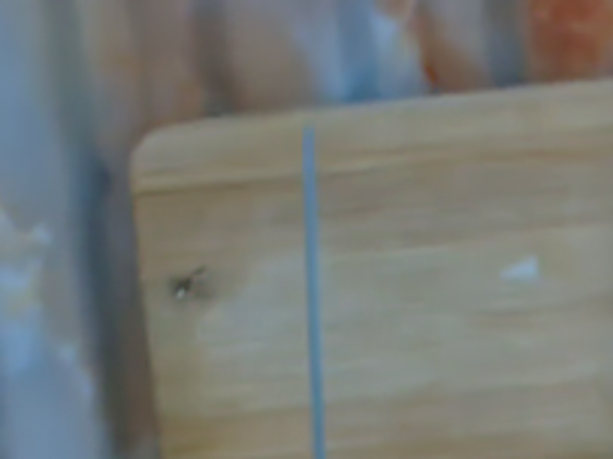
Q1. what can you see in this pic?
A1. a wooden board, a thin blue-grey strip, a small dark bit, a small white bit, a blurry background

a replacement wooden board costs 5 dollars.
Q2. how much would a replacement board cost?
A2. 5 dollars

Q3. I'd like the distance from the camera to the point @ <315, 369>. Reply in plain English.
A3. From the lens, the point @ <315, 369> is about 365 millimeters away.

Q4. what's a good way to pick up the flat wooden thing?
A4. grip it by an edge

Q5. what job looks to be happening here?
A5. can't tell, no clear task is visible

